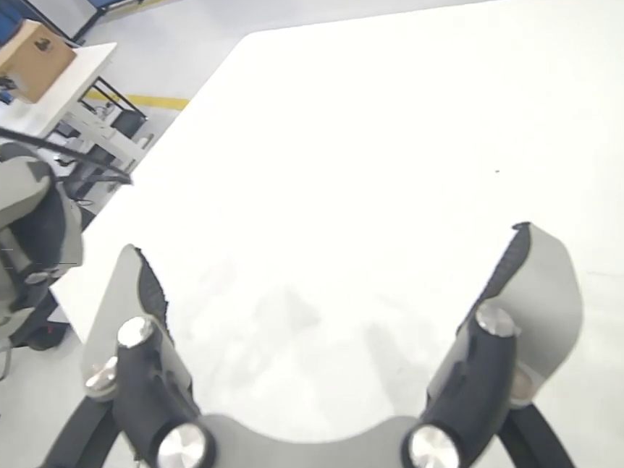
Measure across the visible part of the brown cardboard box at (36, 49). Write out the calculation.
Real size ≈ 29.4 cm
Edge pixels: (11, 80), (52, 32)
Size in the image = √((52 - 11)² + (80 - 32)²) = 63 px
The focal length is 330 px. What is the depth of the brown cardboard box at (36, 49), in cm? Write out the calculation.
Depth = focal length × real size / size in the image = 330 × 29.4 / 63 = 154.0 cm
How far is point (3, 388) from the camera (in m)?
1.620
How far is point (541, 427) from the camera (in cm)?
7.9
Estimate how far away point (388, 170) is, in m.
0.329
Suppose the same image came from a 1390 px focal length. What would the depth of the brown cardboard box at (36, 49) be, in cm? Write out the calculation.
Depth = focal length × real size / size in the image = 1390 × 29.4 / 63 = 648.7 cm
